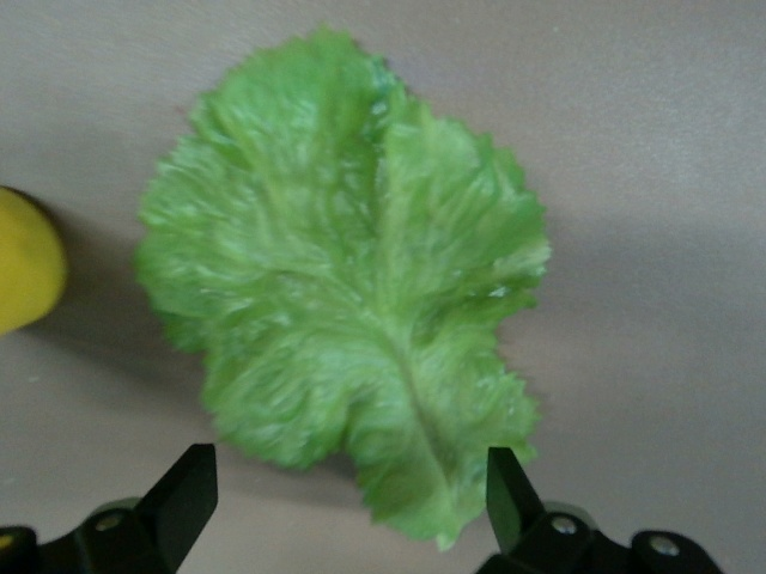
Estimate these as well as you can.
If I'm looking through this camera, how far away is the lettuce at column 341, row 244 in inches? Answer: 5.3 inches.
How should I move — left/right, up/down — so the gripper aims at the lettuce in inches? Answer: Left: 0.1 inches and up: 3.0 inches.
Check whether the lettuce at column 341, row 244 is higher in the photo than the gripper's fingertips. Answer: Yes.
